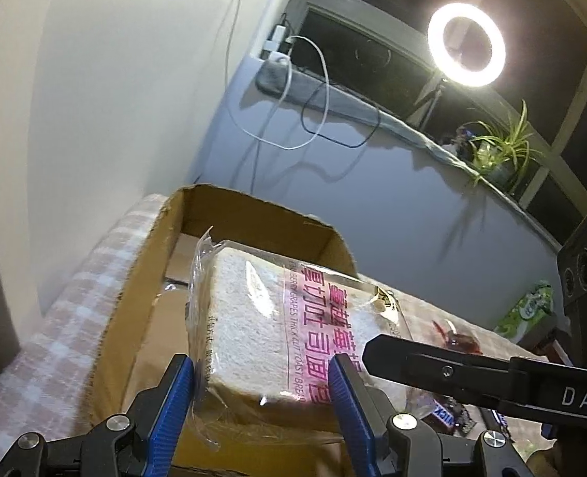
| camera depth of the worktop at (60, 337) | 172 mm. |
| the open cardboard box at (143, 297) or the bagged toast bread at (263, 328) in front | The bagged toast bread. |
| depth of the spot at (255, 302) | 134 mm. |
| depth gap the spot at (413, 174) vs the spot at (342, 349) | 630 mm. |
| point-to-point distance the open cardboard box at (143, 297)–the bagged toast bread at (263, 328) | 117 mm. |
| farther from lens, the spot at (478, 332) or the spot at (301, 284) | The spot at (478, 332). |
